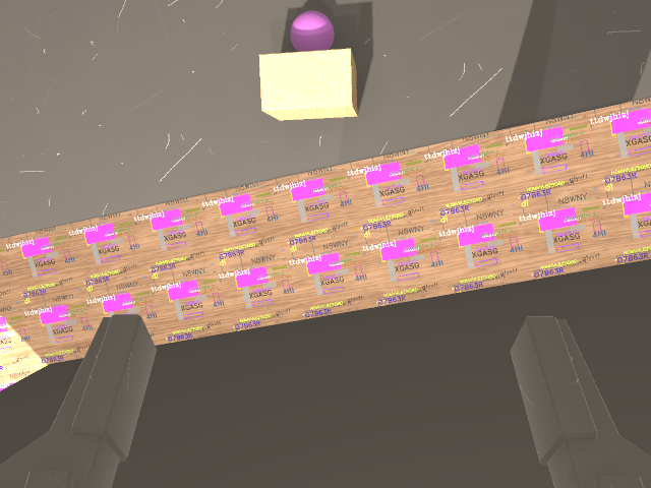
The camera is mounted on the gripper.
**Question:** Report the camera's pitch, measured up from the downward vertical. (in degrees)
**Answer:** roughly 10 degrees

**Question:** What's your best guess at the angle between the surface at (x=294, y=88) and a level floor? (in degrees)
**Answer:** roughly 0 degrees

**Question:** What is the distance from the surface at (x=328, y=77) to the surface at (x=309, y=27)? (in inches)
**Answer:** roughly 2.4 inches

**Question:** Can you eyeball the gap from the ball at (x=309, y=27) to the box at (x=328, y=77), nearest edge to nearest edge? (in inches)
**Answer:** roughly 0.3 inches

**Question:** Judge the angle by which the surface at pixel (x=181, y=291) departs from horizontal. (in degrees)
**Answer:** roughly 0 degrees

